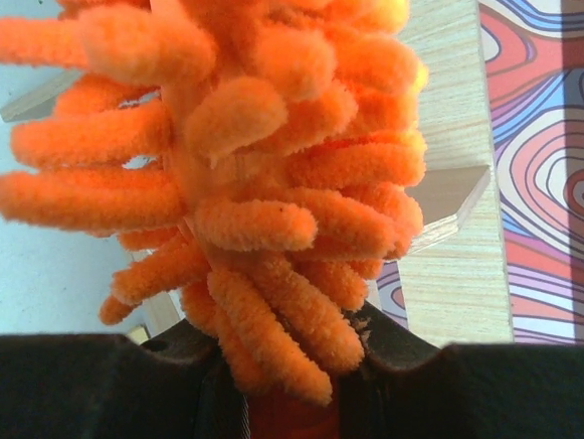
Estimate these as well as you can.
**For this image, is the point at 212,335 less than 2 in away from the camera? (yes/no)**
No

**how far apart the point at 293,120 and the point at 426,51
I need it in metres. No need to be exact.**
Estimated: 0.24 m.

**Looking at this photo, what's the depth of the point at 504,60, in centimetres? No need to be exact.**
Close to 49 cm.

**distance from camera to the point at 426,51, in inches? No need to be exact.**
Estimated at 11 in.

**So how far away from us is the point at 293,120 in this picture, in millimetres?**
Around 72 mm.

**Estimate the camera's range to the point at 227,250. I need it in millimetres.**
About 78 mm from the camera.

